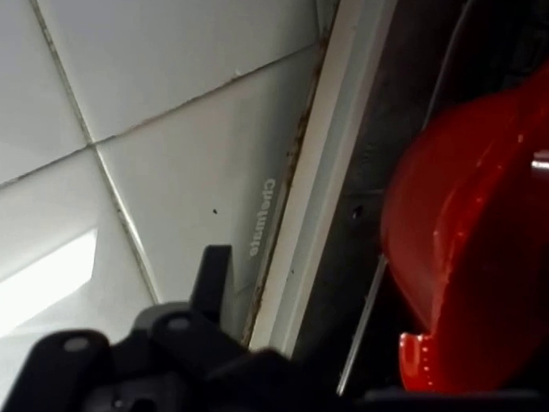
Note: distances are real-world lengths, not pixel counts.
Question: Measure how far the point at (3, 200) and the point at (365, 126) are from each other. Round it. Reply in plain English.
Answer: It's about 6 inches.

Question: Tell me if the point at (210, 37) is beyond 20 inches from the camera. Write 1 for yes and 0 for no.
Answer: 0

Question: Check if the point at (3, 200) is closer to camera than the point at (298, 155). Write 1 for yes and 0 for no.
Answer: 1

